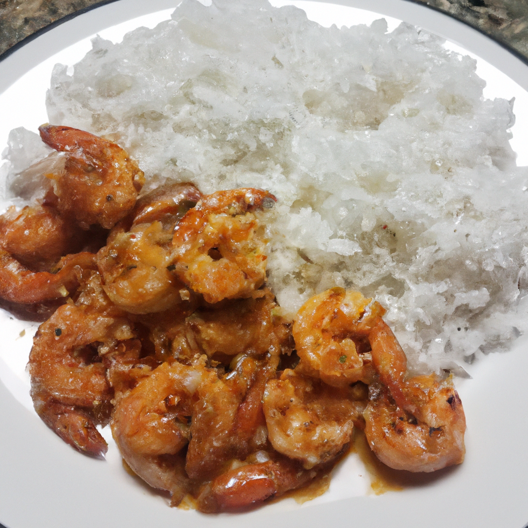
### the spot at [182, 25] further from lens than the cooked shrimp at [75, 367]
yes

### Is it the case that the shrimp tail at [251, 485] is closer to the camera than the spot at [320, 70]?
yes

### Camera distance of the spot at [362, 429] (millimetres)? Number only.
291

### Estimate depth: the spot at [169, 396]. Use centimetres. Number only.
28.1

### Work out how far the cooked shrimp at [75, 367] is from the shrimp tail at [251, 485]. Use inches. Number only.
3.6

